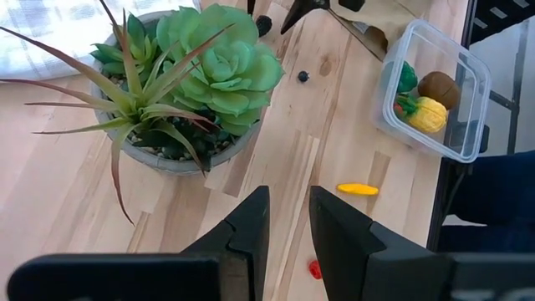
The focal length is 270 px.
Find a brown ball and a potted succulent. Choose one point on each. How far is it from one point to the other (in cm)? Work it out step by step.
Brown ball: at (437, 86), depth: about 42.0 cm
Potted succulent: at (185, 74), depth: about 15.2 cm
Difference in the image plane: about 31.6 cm
Depth difference = 42.0 - 15.2 = 26.8 cm
Total distance = sqrt(difference in the image plane^2 + depth difference^2) = sqrt(31.6^2 + 26.8^2) = 41.4 cm
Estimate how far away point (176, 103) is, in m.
0.174
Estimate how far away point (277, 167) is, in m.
0.363
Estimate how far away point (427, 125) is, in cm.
40.9
